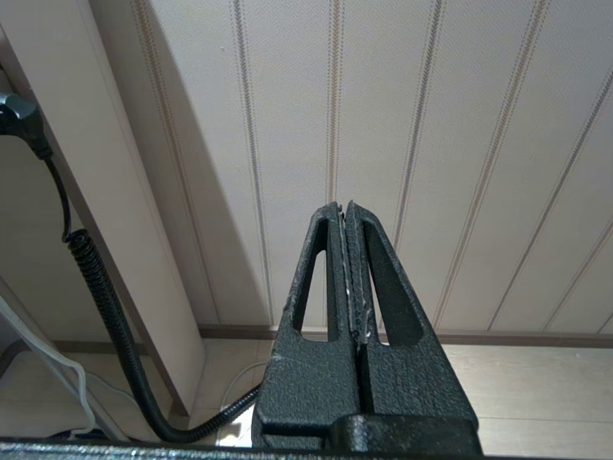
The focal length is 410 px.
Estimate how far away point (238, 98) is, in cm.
52.3
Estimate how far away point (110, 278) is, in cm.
53.8
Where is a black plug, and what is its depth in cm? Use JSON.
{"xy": [11, 117], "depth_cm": 34.5}
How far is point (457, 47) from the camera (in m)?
0.449
